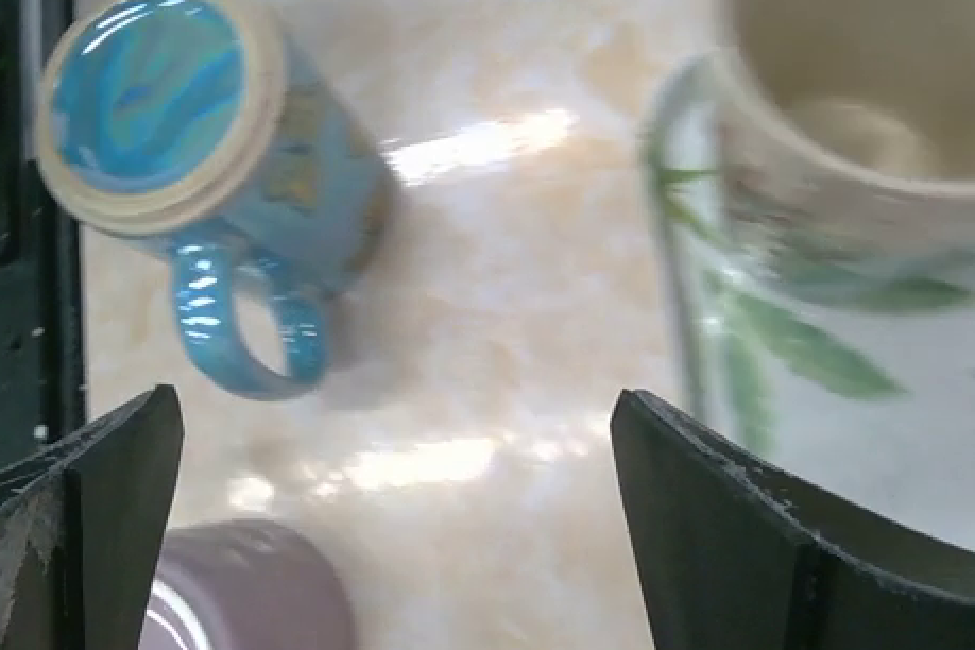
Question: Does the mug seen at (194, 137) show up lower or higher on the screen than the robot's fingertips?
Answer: higher

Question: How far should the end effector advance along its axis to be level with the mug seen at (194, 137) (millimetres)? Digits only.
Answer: 106

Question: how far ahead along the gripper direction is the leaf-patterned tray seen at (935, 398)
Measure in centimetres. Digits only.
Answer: 6.8

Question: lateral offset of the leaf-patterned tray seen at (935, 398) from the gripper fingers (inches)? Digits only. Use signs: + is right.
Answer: +6.8

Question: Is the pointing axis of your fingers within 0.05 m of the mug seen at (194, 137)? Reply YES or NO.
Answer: NO

